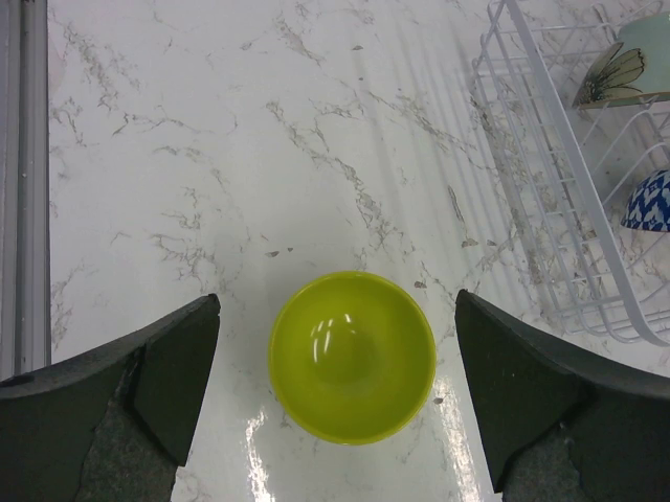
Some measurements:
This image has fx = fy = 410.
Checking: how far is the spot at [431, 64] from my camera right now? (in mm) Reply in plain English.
From where the picture was taken, the spot at [431, 64] is about 421mm away.
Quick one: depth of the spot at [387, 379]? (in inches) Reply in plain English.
In this image, the depth of the spot at [387, 379] is roughly 11.8in.
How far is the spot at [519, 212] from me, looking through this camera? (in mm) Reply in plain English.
The spot at [519, 212] sits 382mm from the camera.
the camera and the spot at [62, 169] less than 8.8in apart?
No
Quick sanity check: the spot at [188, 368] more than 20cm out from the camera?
No
